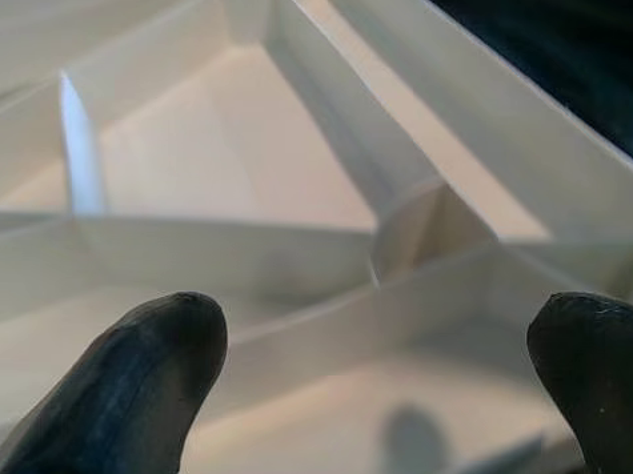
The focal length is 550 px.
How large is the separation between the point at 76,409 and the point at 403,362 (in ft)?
0.343

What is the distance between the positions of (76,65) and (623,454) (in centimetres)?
23.8

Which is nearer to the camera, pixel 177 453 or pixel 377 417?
pixel 177 453

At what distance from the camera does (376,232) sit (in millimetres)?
155

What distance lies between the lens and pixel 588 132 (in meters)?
0.169

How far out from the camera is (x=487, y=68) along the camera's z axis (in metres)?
0.208

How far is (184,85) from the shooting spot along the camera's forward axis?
264 millimetres

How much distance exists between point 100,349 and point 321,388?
8.8 centimetres

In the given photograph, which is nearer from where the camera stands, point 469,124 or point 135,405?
point 135,405

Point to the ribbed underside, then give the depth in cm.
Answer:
(235, 149), 22.6 cm

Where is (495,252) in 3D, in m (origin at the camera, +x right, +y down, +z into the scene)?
(0.047, 0.004, 0.143)

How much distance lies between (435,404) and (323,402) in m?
0.030

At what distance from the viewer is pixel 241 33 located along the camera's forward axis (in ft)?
0.904

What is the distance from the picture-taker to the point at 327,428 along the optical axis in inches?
5.61

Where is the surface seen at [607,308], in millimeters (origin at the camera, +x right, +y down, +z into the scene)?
(46, 11, 84)

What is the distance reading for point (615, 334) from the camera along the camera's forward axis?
75mm

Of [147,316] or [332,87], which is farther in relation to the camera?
[332,87]

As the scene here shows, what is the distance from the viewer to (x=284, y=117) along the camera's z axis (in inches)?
9.26
